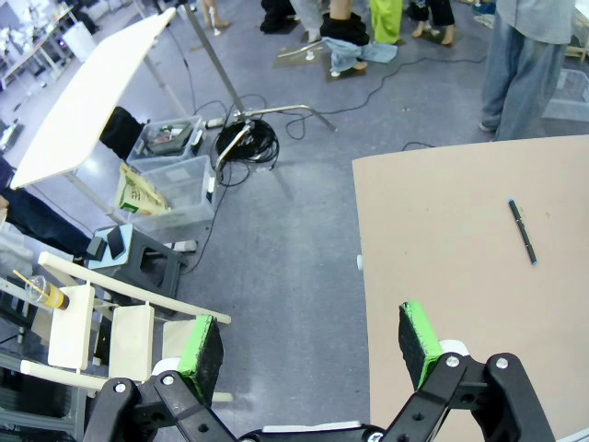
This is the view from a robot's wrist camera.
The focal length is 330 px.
Need depth of the spot at pixel (571,126) from the camera. Answer: Looking through the camera, the spot at pixel (571,126) is about 1.47 m away.
Depth estimate for the spot at pixel (141,123), please. Answer: In camera coordinates, the spot at pixel (141,123) has a depth of 2.26 m.
how far away is the spot at pixel (409,161) from the camera in this shot Answer: The spot at pixel (409,161) lies at roughly 0.63 m from the camera.
Give the depth of the spot at pixel (383,44) relative to the camera. Answer: The range from the camera to the spot at pixel (383,44) is 2.12 m.
farther from camera: the spot at pixel (115,140) than the spot at pixel (429,173)? Yes or no? Answer: Yes
What's the range from the camera to the spot at pixel (259,108)? Answer: From the lens, the spot at pixel (259,108) is about 2.18 m away.
